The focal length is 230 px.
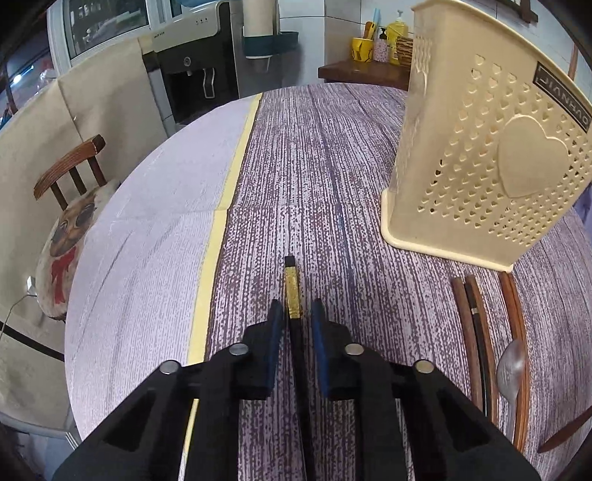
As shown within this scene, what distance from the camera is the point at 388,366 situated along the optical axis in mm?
64

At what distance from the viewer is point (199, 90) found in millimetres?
565

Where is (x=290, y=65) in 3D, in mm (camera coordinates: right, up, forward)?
(-18, 609, 630)

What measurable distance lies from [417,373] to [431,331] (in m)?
0.069

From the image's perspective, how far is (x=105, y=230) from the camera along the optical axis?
6.71 inches

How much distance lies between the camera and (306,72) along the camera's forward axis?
63.0 centimetres

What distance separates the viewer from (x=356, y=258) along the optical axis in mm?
146

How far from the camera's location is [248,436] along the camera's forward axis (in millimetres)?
84

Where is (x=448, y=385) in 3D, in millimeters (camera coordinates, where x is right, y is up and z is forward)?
(49, -46, 51)

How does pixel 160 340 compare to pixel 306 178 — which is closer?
pixel 160 340

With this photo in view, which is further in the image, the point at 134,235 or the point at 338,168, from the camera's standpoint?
the point at 338,168

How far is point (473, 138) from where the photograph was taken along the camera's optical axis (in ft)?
0.242

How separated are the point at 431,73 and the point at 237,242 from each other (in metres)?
0.153

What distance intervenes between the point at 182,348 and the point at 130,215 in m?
0.145

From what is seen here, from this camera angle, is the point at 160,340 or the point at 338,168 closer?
the point at 160,340

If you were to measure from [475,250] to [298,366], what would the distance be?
144mm

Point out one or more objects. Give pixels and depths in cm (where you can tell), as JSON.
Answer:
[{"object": "tablecloth", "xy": [334, 154], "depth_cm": 22.0}, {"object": "worktop", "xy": [154, 229], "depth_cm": 16.8}, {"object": "chair", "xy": [72, 172]}, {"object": "cream utensil basket", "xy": [484, 165], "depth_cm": 8.1}, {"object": "water dispenser", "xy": [192, 67]}]

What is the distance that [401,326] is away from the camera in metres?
0.118
